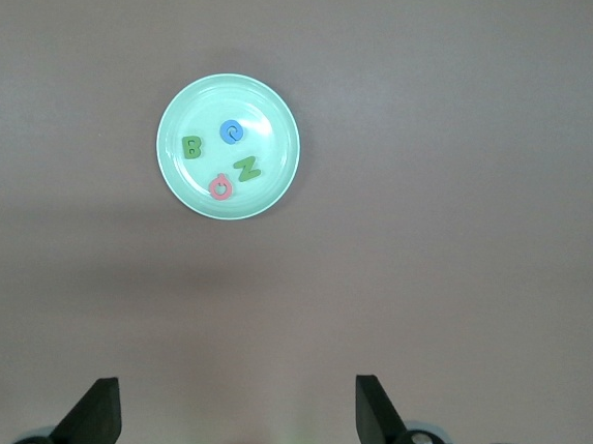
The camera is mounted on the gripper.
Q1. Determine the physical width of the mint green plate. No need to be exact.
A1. I'd put it at 198 mm.

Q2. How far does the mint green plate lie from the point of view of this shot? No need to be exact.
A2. Roughly 576 mm.

